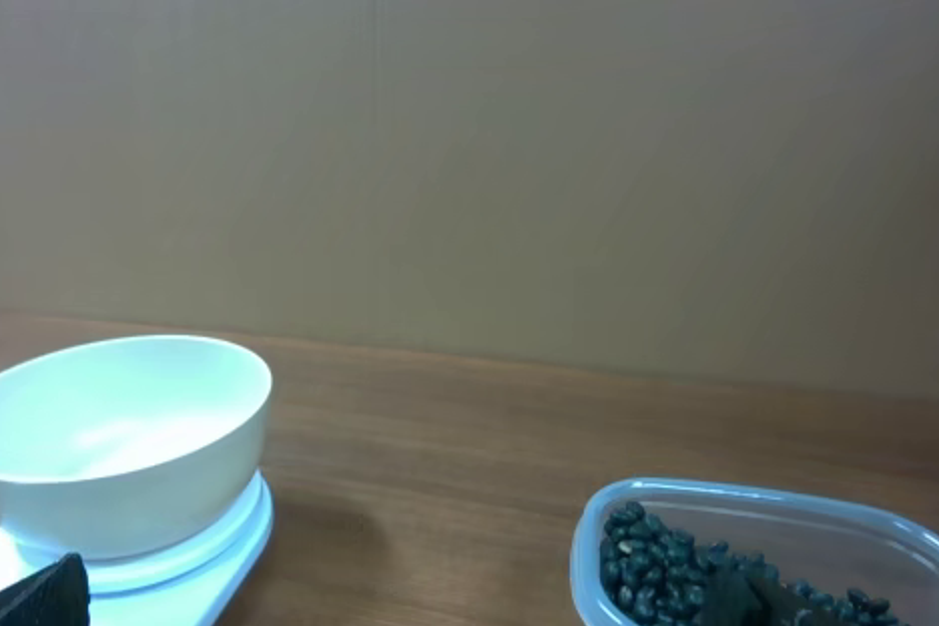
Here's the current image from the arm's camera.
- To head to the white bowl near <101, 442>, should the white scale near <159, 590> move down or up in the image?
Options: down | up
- up
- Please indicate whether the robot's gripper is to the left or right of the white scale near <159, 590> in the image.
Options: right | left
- right
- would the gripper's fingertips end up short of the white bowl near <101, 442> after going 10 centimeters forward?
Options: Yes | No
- Yes
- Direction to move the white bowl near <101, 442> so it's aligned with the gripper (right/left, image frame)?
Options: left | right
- right
